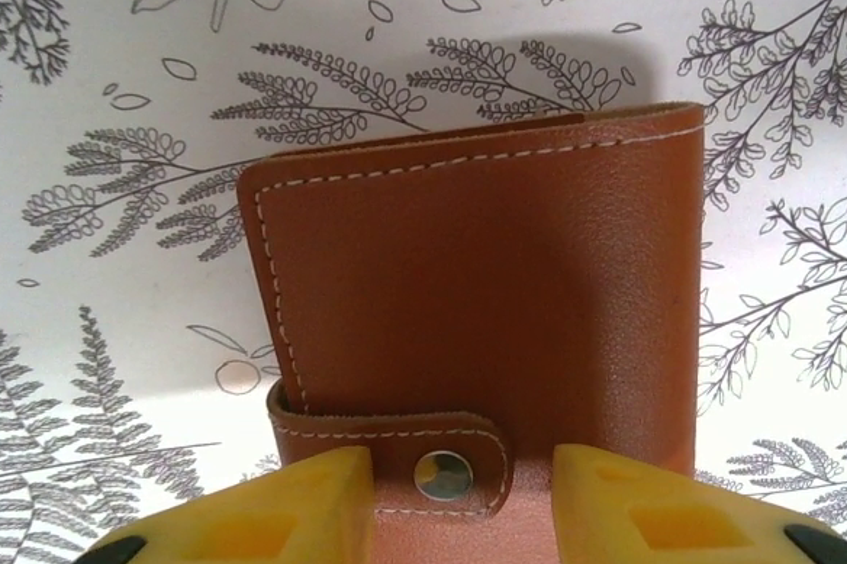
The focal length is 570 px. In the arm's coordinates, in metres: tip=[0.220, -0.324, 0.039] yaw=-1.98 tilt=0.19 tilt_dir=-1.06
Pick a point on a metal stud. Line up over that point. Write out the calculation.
Metal stud: pixel (445, 474)
Spot straight below the gripper: (464, 470)
Offset right in the image ≈ -0.004 m
Offset up in the image ≈ 0.002 m
Image right, in the arm's axes = (cos(yaw), sin(yaw)) = (cos(-1.98), sin(-1.98)) = (-0.398, -0.917)
Image up, in the arm's axes = (-sin(yaw), cos(yaw)) = (0.917, -0.398)
Move = offset right * image right + offset up * image up = -0.004 * (-0.398, -0.917) + 0.002 * (0.917, -0.398) = (0.003, 0.003) m
Target = tip + move = (0.220, -0.324) + (0.003, 0.003) = (0.223, -0.321) m
Distance to move = sqrt(0.003^2 + 0.003^2) = 0.004 m
Lined up before the move (within 0.02 m)? 0.004 < 0.02, so yes
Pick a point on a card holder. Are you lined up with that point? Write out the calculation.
Card holder: pixel (477, 306)
Spot straight below the gripper: (464, 470)
Offset right in the image ≈ 0.002 m
Offset up in the image ≈ 0.028 m
Image right, in the arm's axes = (cos(yaw), sin(yaw)) = (cos(-1.98), sin(-1.98)) = (-0.398, -0.917)
Image up, in the arm's axes = (-sin(yaw), cos(yaw)) = (0.917, -0.398)
Move = offset right * image right + offset up * image up = 0.002 * (-0.398, -0.917) + 0.028 * (0.917, -0.398) = (0.025, -0.013) m
Target = tip + move = (0.220, -0.324) + (0.025, -0.013) = (0.245, -0.337) m
Distance to move = sqrt(0.025^2 + (-0.013)^2) = 0.028 m
Lined up (within 0.02 m)? 0.028 >= 0.02, so no
